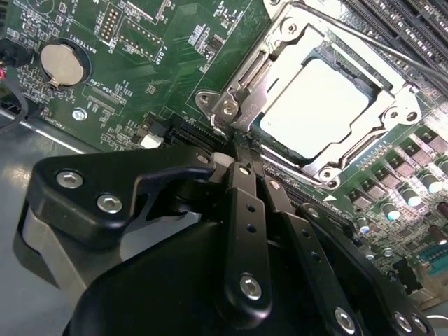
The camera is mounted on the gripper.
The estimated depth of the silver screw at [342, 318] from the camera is 6.5 centimetres.
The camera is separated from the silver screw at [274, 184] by 12.5 centimetres.
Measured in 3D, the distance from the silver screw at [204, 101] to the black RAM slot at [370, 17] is 8.4 centimetres.
